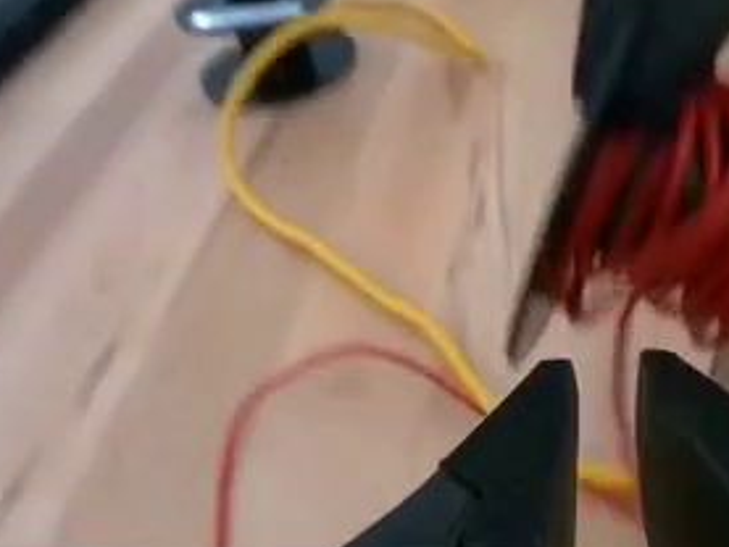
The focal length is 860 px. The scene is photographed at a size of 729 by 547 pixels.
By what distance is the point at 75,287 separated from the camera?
0.298 metres

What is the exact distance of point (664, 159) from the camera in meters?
0.112

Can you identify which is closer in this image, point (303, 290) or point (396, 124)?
point (303, 290)

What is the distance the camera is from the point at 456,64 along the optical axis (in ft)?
1.152

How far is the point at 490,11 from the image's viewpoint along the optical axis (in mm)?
380

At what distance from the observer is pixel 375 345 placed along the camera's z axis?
0.819 feet

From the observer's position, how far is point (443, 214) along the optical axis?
11.17 inches

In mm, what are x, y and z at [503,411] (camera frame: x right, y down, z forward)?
(14, 14, 84)

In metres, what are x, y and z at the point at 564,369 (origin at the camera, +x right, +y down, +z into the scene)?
(0.023, 0.011, 0.095)

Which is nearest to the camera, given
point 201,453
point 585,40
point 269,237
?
point 585,40

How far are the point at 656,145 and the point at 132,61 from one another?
0.340 metres

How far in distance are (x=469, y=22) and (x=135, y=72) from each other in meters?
0.150

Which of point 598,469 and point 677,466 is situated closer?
point 677,466

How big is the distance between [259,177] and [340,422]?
0.397 ft

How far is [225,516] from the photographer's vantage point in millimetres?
220

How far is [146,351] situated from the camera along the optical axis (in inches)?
10.61

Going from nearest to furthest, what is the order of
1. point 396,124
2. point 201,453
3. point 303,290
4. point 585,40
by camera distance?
point 585,40
point 201,453
point 303,290
point 396,124

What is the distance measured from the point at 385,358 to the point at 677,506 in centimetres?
16.5

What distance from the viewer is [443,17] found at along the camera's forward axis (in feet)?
1.229

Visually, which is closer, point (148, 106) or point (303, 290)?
point (303, 290)

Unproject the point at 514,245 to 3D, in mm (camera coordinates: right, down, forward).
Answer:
(47, -9, 265)

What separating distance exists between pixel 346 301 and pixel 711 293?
0.525 ft

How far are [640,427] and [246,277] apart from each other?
0.200 meters
